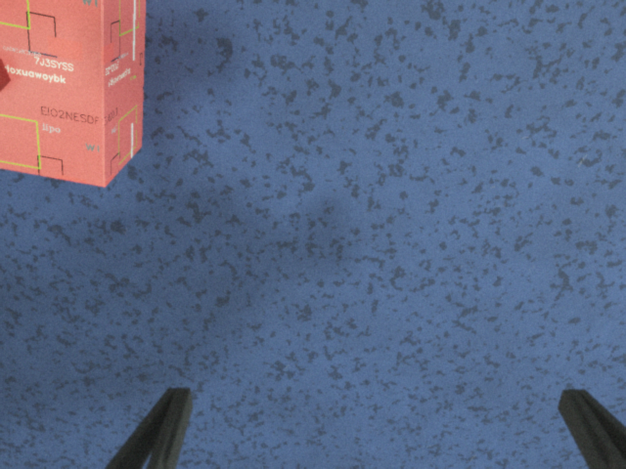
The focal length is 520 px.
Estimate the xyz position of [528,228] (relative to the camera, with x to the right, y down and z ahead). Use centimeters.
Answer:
(13.3, -0.4, 32.2)

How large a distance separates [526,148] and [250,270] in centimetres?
18.3

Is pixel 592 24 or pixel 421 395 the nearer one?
pixel 592 24

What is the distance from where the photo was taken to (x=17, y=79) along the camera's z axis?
22.7 cm

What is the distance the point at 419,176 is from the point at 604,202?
11.3 cm

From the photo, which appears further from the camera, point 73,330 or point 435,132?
point 73,330

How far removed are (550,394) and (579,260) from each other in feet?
0.389

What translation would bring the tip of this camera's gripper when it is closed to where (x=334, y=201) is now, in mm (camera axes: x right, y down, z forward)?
(1, -50, 221)

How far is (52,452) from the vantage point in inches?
17.28

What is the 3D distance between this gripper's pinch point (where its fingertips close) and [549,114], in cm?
24.4

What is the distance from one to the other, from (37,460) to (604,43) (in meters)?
0.513

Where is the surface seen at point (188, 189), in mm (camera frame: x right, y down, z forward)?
(-75, -27, 315)

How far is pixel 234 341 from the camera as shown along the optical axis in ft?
1.224

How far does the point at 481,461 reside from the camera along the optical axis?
1.410ft

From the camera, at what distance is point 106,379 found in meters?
0.395

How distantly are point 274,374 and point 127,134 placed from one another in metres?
0.206

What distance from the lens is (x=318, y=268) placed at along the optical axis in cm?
34.0

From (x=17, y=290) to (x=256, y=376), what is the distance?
177 millimetres

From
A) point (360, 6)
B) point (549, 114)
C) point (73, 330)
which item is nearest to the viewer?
point (360, 6)

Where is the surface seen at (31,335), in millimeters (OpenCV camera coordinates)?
(-202, 73, 376)

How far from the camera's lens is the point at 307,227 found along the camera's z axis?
32.6 centimetres

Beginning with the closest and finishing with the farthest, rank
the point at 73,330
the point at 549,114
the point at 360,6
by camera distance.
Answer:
the point at 360,6
the point at 549,114
the point at 73,330

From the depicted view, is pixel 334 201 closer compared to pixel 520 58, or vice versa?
pixel 520 58

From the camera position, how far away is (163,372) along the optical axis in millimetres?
390

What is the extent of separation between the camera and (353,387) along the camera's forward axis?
0.392 meters

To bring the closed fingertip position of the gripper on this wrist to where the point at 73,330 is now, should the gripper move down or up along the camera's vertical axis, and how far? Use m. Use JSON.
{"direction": "down", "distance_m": 0.039}
